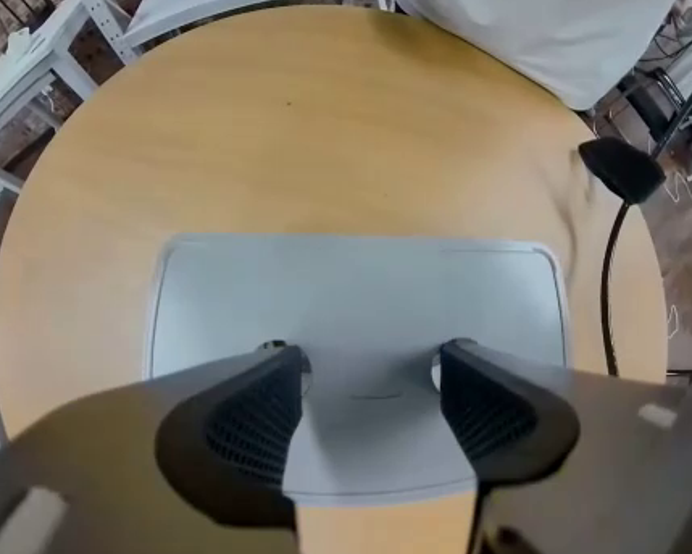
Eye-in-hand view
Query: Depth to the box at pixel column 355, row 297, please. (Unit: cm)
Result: The box at pixel column 355, row 297 has a depth from the camera of 10.4 cm.
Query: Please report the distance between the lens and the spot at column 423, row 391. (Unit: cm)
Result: The distance between the lens and the spot at column 423, row 391 is 10.2 cm.
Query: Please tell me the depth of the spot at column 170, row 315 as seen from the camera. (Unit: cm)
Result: The spot at column 170, row 315 lies at roughly 10.8 cm from the camera.
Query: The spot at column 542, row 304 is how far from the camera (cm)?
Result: The z-distance from the camera to the spot at column 542, row 304 is 9.9 cm.
